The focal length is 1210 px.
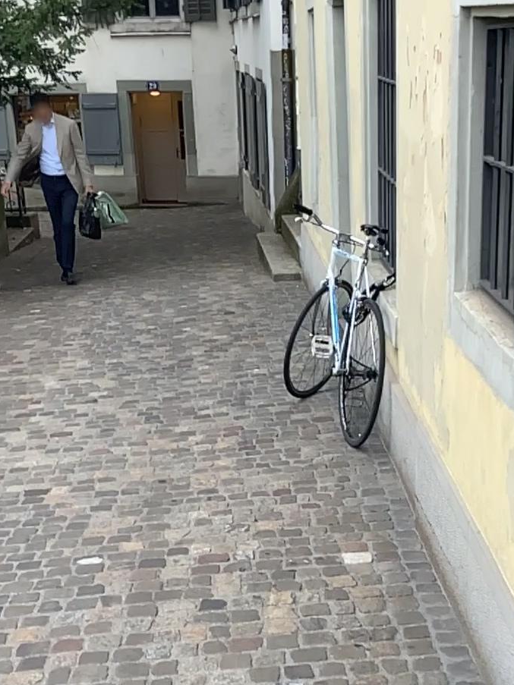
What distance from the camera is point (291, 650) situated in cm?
342

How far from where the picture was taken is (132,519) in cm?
461

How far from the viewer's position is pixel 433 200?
396 cm

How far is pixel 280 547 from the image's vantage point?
4223 millimetres

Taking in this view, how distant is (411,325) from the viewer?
14.3 feet

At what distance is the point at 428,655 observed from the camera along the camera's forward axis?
132 inches

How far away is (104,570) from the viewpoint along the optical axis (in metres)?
4.14

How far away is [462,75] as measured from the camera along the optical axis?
345 cm

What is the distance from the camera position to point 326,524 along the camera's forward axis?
4.42m
